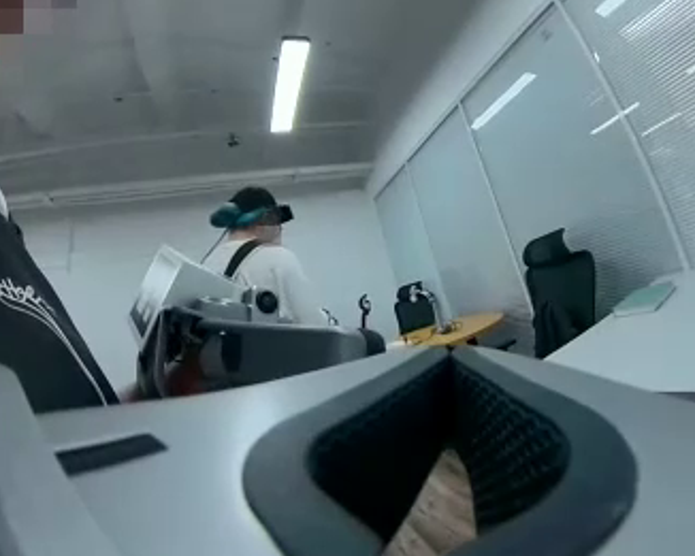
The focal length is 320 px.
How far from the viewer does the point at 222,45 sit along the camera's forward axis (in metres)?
2.821

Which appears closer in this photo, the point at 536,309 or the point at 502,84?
the point at 536,309

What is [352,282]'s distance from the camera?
14.240 feet

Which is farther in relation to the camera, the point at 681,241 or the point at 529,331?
the point at 529,331

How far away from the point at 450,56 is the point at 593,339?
8.063 ft

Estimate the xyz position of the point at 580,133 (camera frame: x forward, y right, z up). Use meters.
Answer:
(1.294, 1.237, 0.755)

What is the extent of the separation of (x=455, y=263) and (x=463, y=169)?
90.1cm

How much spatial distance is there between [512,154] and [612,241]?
0.923 m

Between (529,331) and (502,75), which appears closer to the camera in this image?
(502,75)

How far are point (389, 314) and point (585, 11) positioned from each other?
151.83 inches

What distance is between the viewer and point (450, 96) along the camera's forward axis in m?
2.309

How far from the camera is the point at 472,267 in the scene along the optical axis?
2648mm

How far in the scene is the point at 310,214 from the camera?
445.0 centimetres

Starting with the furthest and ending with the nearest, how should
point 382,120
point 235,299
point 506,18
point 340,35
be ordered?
point 382,120
point 340,35
point 506,18
point 235,299

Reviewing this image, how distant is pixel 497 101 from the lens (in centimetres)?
182.6

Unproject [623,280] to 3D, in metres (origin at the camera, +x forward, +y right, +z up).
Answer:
(1.305, 1.420, -0.093)

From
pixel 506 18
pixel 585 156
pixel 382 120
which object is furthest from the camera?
pixel 382 120

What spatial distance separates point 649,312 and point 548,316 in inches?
23.83

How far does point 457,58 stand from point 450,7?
498 mm

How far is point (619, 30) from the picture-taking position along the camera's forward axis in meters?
0.857

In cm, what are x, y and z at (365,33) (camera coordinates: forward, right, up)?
(275.2, 2.8, 248.3)

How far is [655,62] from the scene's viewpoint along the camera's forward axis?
2.499 feet

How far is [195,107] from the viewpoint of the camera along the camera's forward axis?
362.4cm
